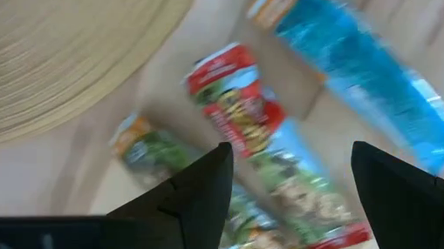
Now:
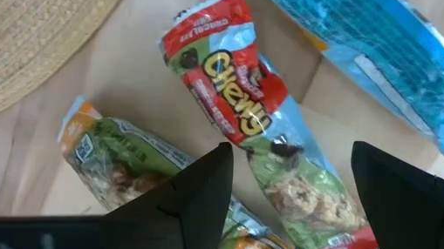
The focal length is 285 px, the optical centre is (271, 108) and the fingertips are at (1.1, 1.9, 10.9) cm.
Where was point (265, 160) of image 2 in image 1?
[270, 170]
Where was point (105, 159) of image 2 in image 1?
[153, 162]
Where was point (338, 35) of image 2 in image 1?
[336, 71]
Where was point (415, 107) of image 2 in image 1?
[397, 128]
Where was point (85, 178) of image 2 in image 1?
[135, 175]
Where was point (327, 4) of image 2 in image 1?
[327, 49]
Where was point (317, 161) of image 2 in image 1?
[312, 169]
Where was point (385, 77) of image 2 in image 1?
[372, 104]
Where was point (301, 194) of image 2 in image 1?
[299, 196]
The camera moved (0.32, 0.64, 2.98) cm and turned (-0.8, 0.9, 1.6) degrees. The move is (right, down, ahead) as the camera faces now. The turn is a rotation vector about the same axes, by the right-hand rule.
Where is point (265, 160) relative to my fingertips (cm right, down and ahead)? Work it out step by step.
Same point in image 1: (270, 170)
Lens distortion: small
Without the rotation = (270, 170) rotated by (0.8, -0.9, -1.6) degrees = (267, 166)
Disparity in y = 166 − 160 = 6 px, too small to triangulate
Estimated depth ≈ 10.7 cm
Right of the camera = (x − centre x) × depth / focal length = (265 − 271) × 10.7 / 285 = -0.2 cm
Down from the camera = (y − centre y) × depth / focal length = (160 − 108) × 10.7 / 285 = 2.0 cm
From the fingertips = (right, down, depth) − fingertips = (-0.2, 2.0, 10.7) − (1.1, 1.9, 10.9) = (-1.3, 0.1, -0.2) cm
Between the fingers? yes
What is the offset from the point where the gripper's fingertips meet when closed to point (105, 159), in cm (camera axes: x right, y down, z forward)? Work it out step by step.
Same point in image 1: (153, 162)
Lens distortion: small
Without the rotation = (153, 162) rotated by (0.8, -0.9, -1.6) degrees = (150, 162)
Disparity in x = 150 − 105 = 45 px
Pixels from centre = 150 − 271 = -121 px
Depth = (focal length × move right − pixels from centre × move ahead) / disparity = (285 × 0.32 − (-121) × 2.98) / 45 = (91.2 − (-360.58)) / 45 = 451.78 / 45 = 10.0 cm
Right of the camera = (x − centre x) × depth / focal length = (105 − 271) × 10.0 / 285 = -5.8 cm
Down from the camera = (y − centre y) × depth / focal length = (159 − 108) × 10.0 / 285 = 1.8 cm
From the fingertips = (right, down, depth) − fingertips = (-5.8, 1.8, 10.0) − (1.1, 1.9, 10.9) = (-6.9, -0.1, -0.9) cm
Between the fingers? no
